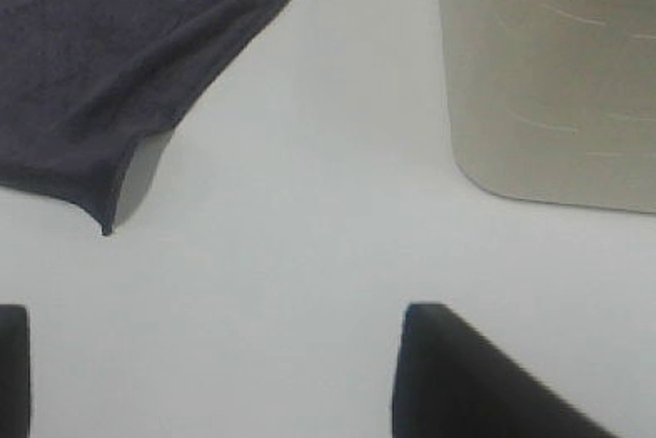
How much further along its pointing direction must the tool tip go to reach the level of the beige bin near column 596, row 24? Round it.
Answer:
22cm in the pointing direction.
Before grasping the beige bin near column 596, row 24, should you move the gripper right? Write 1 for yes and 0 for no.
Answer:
1
